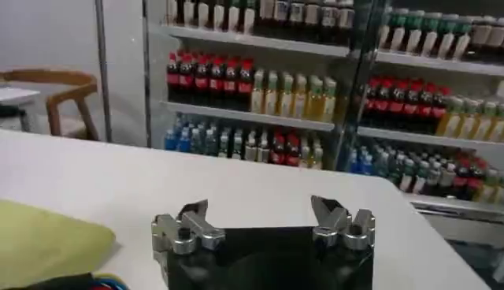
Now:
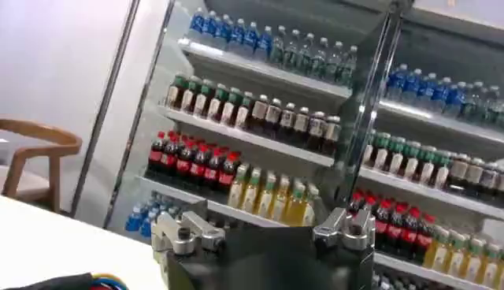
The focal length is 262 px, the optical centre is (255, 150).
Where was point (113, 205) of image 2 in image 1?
[150, 131]
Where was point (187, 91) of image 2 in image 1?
[187, 2]
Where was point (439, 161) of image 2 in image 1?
[460, 30]
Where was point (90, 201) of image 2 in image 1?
[122, 132]
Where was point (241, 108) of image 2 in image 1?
[247, 10]
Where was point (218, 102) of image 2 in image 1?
[222, 8]
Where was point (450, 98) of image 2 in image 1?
out of view
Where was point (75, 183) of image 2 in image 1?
[103, 117]
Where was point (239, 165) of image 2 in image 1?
[255, 71]
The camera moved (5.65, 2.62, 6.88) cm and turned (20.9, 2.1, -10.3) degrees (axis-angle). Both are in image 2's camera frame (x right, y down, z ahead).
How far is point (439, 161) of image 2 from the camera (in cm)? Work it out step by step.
In image 1: (460, 30)
Lens distortion: small
Corrected for the turn = (460, 30) rotated by (-20.9, -2.1, 10.3) degrees = (440, 167)
Shift in y = 167 - 161 = 6 px, too small to triangulate
Depth ≈ 122.5 cm
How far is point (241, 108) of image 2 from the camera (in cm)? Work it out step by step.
In image 1: (247, 10)
Lens distortion: small
Corrected for the turn = (247, 10) rotated by (-20.9, -2.1, 10.3) degrees = (253, 116)
Shift in x = 253 - 241 = 12 px
Pixels from centre = 253 - 255 = -2 px
Depth = (focal length × move right - pixels from centre × move ahead) / shift = (262 × 5.65 - (-2) × 6.88) / 12 = (1480.3 - (-13.76)) / 12 = 1494.06 / 12 = 124.5 cm
